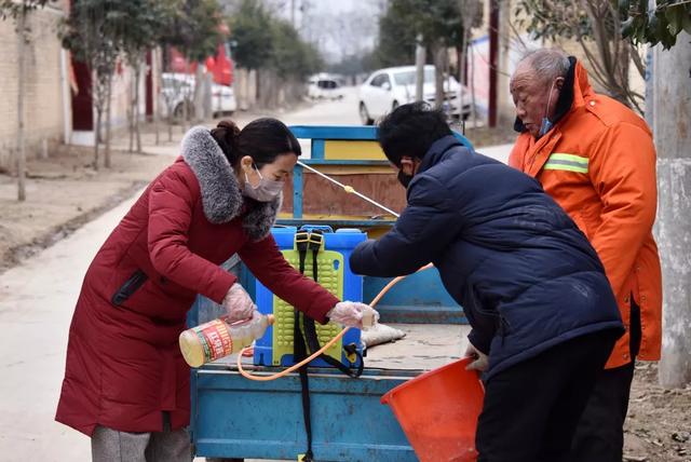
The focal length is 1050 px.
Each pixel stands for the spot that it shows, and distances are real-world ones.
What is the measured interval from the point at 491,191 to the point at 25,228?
9424 mm

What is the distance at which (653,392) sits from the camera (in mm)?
5836

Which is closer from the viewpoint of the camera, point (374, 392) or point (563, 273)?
point (563, 273)

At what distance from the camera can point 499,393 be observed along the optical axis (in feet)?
10.4

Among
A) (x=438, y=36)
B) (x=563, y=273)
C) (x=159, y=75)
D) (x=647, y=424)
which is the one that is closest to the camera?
(x=563, y=273)

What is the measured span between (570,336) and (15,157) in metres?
15.5

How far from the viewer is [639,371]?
249 inches

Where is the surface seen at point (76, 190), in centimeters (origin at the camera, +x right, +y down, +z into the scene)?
(-397, -60, 1551)

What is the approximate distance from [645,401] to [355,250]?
2892 mm

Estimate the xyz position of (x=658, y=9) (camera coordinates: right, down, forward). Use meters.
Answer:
(1.18, -0.84, 3.97)

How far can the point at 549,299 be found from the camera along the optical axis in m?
3.07

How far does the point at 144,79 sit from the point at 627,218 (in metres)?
32.2

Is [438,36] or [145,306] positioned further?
[438,36]

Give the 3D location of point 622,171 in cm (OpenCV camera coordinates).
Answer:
(95, -21, 360)

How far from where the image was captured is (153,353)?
11.5 feet

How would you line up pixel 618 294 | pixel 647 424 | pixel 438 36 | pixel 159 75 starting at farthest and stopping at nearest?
1. pixel 159 75
2. pixel 438 36
3. pixel 647 424
4. pixel 618 294

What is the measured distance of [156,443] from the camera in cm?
373

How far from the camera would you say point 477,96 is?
102ft

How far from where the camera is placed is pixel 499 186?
3.20m

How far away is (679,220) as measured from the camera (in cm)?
553

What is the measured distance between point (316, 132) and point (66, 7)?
62.2 ft

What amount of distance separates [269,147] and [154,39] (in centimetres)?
1807

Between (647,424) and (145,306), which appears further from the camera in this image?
(647,424)
